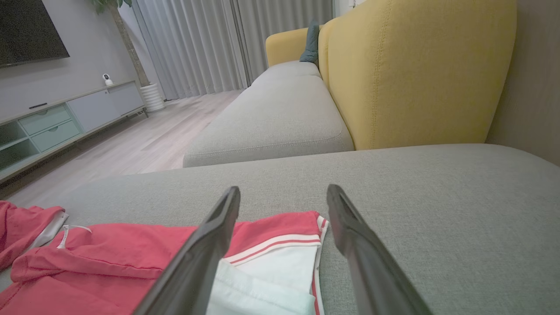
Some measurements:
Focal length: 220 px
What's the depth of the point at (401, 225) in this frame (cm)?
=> 25.8 centimeters
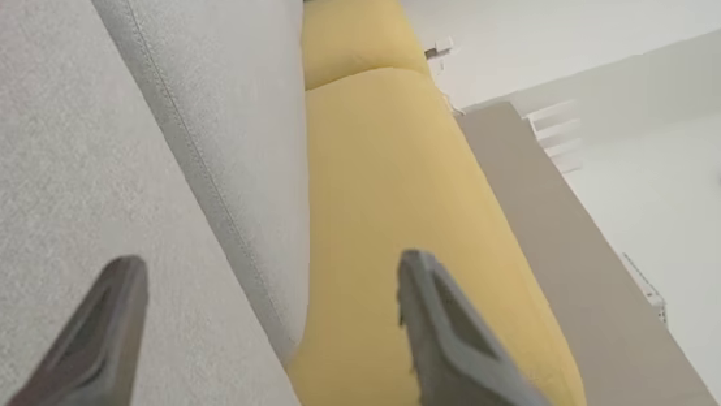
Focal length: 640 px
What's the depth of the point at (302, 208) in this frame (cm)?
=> 99.1 centimeters
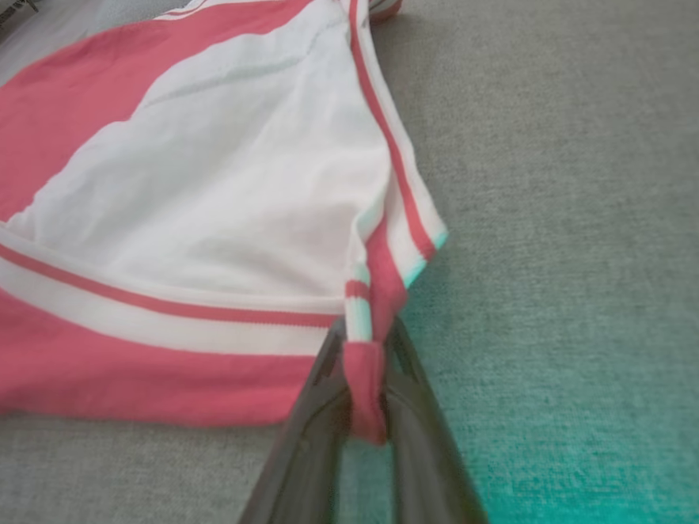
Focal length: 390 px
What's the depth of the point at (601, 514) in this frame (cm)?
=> 6.9 centimeters
